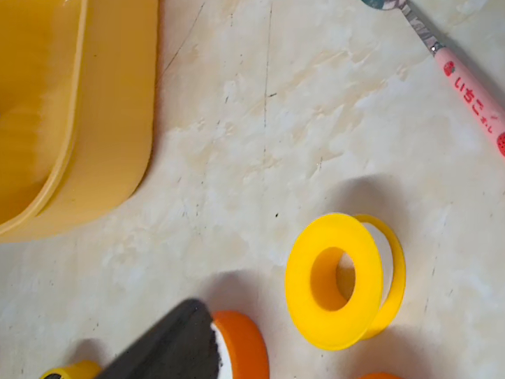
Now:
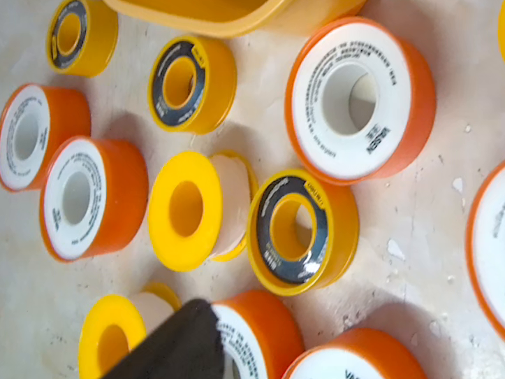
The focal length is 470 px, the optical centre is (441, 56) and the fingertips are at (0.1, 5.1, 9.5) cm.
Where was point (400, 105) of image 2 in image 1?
out of view
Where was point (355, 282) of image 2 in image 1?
out of view
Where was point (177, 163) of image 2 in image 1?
out of view
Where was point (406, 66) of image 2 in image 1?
[227, 347]
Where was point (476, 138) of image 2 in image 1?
out of view
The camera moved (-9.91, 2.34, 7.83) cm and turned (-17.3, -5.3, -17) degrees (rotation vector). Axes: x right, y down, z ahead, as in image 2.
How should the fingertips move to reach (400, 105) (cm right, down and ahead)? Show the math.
In image 1: out of view, so can't triangulate
Depth by eye ≈ 20.8 cm
Right of the camera ≈ -1.8 cm
Down from the camera ≈ 2.0 cm
Offset = (right, down, depth) - fingertips = (-1.8, 2.0, 20.8) - (0.1, 5.1, 9.5) = (-1.9, -3.1, 11.3) cm
Would the fingertips close on that exact spot? no
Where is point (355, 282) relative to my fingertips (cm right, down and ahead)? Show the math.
In image 1: out of view, so can't triangulate
Depth by eye ≈ 23.0 cm
Right of the camera ≈ -4.2 cm
Down from the camera ≈ 10.3 cm
Offset = (right, down, depth) - fingertips = (-4.2, 10.3, 23.0) - (0.1, 5.1, 9.5) = (-4.3, 5.2, 13.5) cm
Would the fingertips close on that exact spot? no
